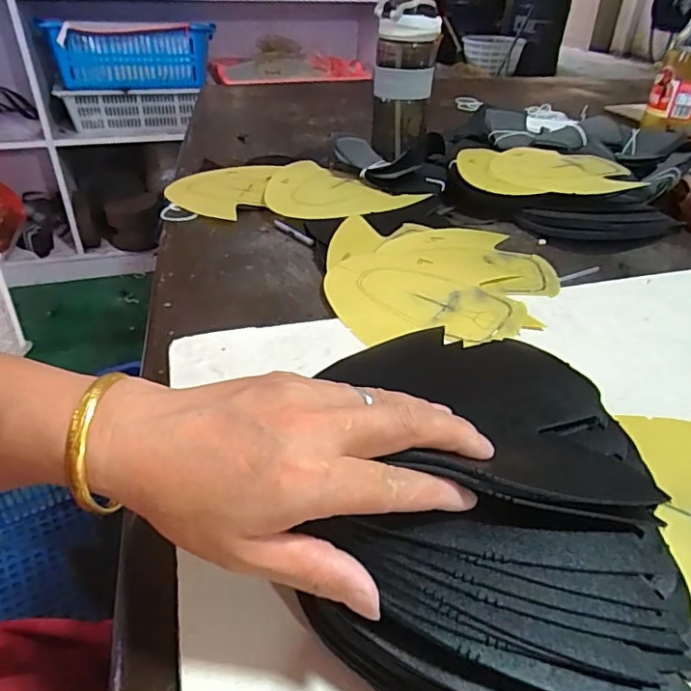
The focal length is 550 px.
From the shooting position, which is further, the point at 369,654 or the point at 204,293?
the point at 204,293

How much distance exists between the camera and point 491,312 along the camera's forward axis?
0.499m

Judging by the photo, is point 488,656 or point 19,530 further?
point 19,530

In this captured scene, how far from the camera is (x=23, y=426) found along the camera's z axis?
9.47 inches

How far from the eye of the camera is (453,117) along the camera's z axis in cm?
113.7

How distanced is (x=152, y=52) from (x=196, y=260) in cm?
129.1

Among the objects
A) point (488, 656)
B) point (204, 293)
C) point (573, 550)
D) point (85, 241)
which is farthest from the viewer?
point (85, 241)

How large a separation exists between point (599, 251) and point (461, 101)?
0.644 meters

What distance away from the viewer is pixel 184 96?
5.422 ft

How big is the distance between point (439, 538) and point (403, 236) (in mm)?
428

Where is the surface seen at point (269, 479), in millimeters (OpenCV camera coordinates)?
(-29, 52, 212)

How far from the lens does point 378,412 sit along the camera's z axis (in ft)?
0.772

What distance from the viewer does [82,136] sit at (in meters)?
1.652

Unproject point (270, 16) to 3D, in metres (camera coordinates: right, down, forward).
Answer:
(-0.242, -1.065, 1.775)

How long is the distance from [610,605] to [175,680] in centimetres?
20.0

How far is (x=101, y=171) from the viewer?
6.065ft

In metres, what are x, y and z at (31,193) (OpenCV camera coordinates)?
(-1.079, -0.522, 1.882)

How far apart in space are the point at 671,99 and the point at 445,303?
68.7 centimetres

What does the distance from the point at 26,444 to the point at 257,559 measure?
114 millimetres

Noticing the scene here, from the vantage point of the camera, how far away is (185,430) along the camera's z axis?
9.00 inches

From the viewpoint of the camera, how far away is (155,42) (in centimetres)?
155.0

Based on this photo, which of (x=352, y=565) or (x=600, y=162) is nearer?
(x=352, y=565)

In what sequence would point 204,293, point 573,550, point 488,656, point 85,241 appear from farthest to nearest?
point 85,241 → point 204,293 → point 573,550 → point 488,656
